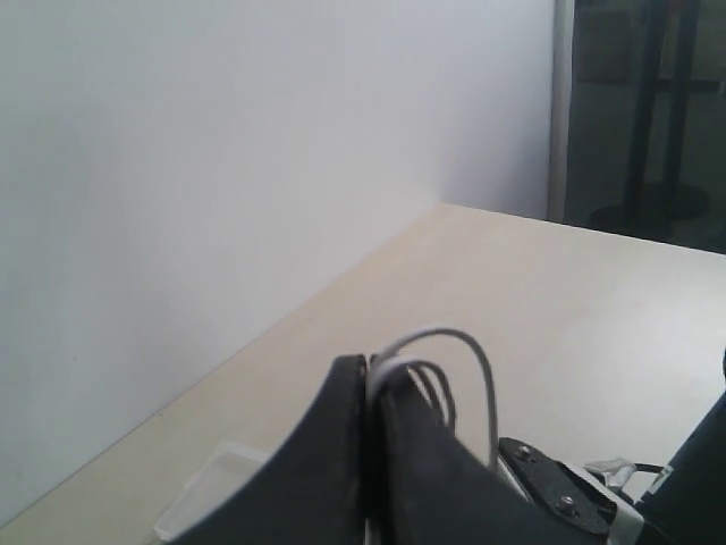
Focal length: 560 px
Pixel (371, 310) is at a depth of 796 mm.
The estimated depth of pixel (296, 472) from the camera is 74 mm.
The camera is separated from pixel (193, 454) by 609 mm.
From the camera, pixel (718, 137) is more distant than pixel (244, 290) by 2147 mm.
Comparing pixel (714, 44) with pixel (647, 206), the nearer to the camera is pixel (647, 206).
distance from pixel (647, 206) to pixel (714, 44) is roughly 1410 mm
